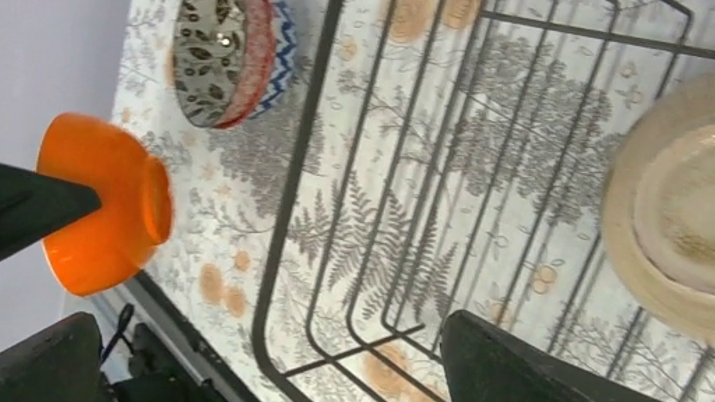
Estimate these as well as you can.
the rack near [557, 11] lateral side relative to the gripper = Right.
side offset from the jaws to the orange bowl near [101, 249] = 10.0 centimetres to the left.
fingertip approach offset of the orange bowl near [101, 249] = 14.3 centimetres.
